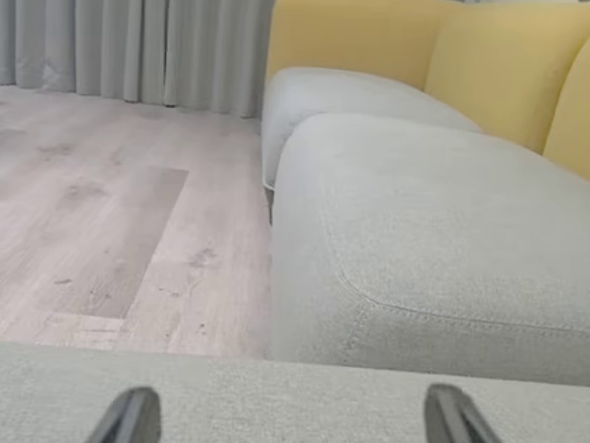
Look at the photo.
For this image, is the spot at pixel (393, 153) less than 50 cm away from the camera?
nope

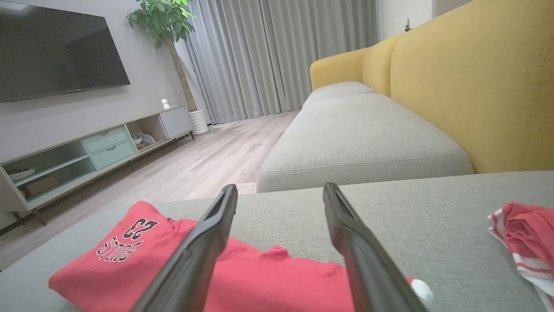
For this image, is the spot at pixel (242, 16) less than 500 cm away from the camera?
yep

